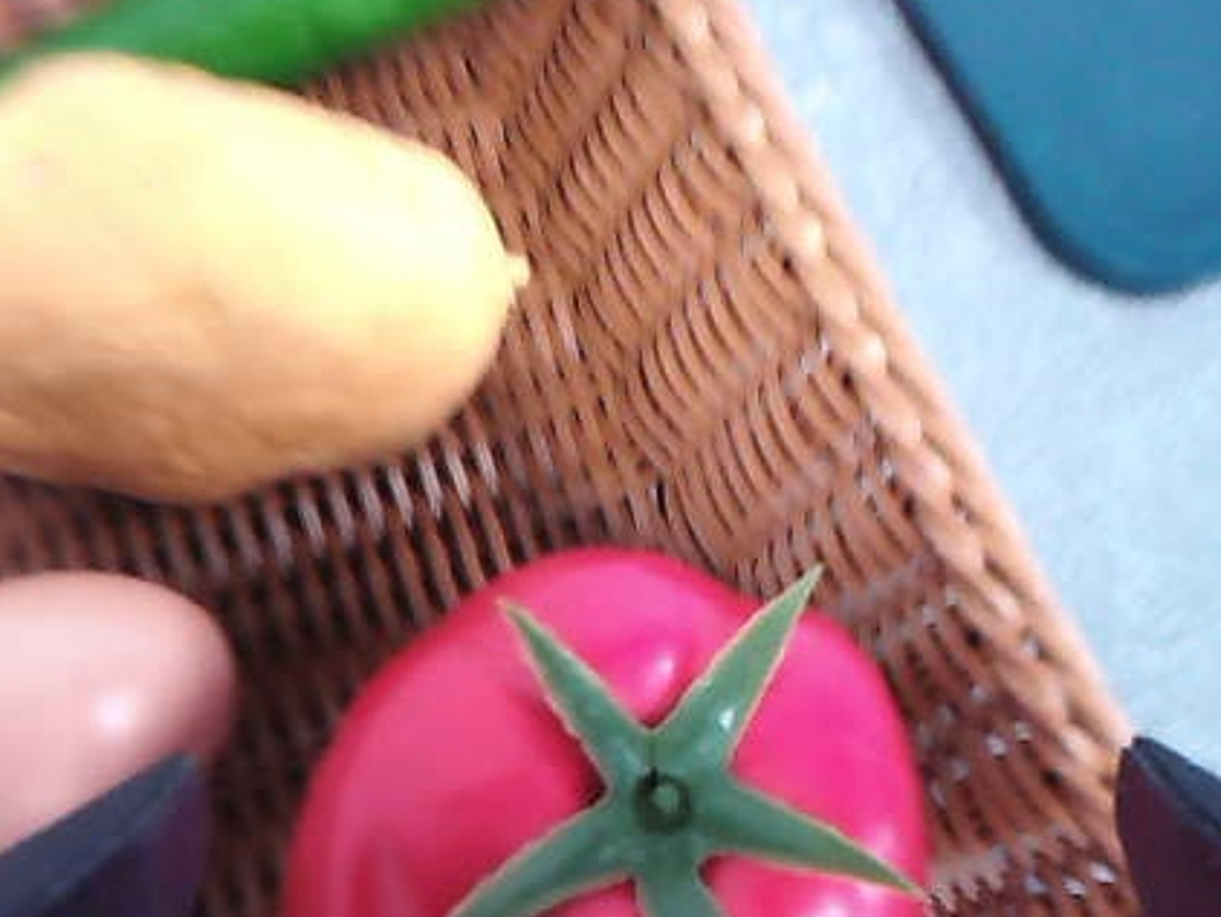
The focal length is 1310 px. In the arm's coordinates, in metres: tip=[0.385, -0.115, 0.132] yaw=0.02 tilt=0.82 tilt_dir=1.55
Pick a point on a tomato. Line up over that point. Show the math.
Tomato: pixel (603, 857)
Where the gripper would land: (664, 837)
Offset right in the image ≈ -0.007 m
Offset up in the image ≈ -0.003 m
Image right, in the arm's axes = (cos(yaw), sin(yaw)) = (cos(0.02), sin(0.02)) = (1.000, 0.020)
Image up, in the arm's axes = (-sin(yaw), cos(yaw)) = (-0.020, 1.000)
Move = offset right × image right + offset up × image up = -0.007 × (1.000, 0.020) + (-0.003) × (-0.020, 1.000) = (-0.007, -0.003) m
New position = tip + move = (0.385, -0.115) + (-0.007, -0.003) = (0.378, -0.118) m
Distance to move = √((-0.007)² + (-0.003)²) = 0.008 m
Lined up before the move (within 0.02 m)? 0.008 < 0.02, so yes
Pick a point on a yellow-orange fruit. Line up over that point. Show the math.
Yellow-orange fruit: pixel (169, 273)
Where the gripper would land: (664, 837)
Offset right in the image ≈ -0.069 m
Offset up in the image ≈ 0.077 m
Image right, in the arm's axes = (cos(yaw), sin(yaw)) = (cos(0.02), sin(0.02)) = (1.000, 0.020)
Image up, in the arm's axes = (-sin(yaw), cos(yaw)) = (-0.020, 1.000)
Move = offset right × image right + offset up × image up = -0.069 × (1.000, 0.020) + 0.077 × (-0.020, 1.000) = (-0.071, 0.076) m
New position = tip + move = (0.385, -0.115) + (-0.071, 0.076) = (0.314, -0.039) m
Distance to move = √((-0.071)² + 0.076²) = 0.104 m
Lined up before the move (within 0.02 m)? 0.104 ≥ 0.02, so no
